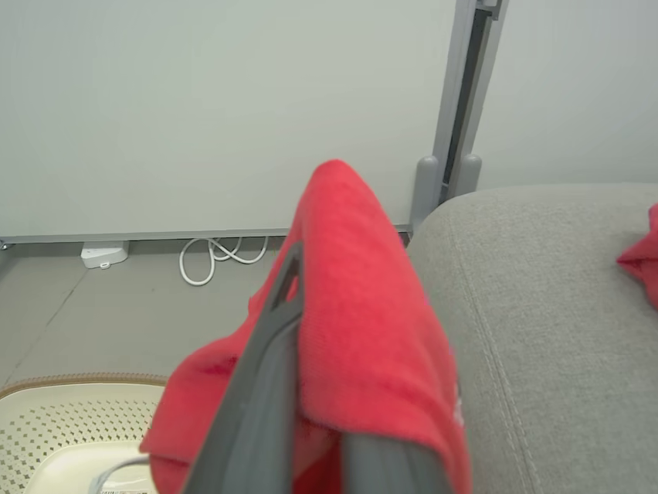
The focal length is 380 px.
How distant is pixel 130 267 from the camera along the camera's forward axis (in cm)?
84.3

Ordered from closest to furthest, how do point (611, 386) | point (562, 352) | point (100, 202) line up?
1. point (611, 386)
2. point (562, 352)
3. point (100, 202)

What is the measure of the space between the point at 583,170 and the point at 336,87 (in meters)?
0.505

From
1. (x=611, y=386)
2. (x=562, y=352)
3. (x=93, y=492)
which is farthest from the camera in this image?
(x=93, y=492)

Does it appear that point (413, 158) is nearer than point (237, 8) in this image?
No

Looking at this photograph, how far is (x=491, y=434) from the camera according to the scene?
0.249m

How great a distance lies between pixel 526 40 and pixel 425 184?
11.16 inches

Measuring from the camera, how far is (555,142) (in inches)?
26.95

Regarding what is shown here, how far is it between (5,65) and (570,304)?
32.90 inches

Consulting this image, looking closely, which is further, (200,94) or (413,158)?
(413,158)

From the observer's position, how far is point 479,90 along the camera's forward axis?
2.032ft

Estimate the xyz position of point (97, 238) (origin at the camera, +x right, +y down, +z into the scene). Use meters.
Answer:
(-0.509, -0.019, 0.816)

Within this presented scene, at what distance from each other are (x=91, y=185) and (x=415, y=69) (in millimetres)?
642

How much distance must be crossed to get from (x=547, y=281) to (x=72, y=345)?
30.32 inches

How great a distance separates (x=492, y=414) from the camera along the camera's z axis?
0.256 metres

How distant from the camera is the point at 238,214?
77.9 centimetres

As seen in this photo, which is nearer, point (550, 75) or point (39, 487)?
point (39, 487)

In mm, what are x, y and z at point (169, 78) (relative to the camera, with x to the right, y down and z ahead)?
(-260, -274, 597)

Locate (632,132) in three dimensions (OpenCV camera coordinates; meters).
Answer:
(0.548, -0.206, 0.666)

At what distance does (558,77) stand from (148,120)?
0.693m

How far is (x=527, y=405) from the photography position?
245 mm

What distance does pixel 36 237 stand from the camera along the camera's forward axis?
2.675ft

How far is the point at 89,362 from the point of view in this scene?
66.3 centimetres
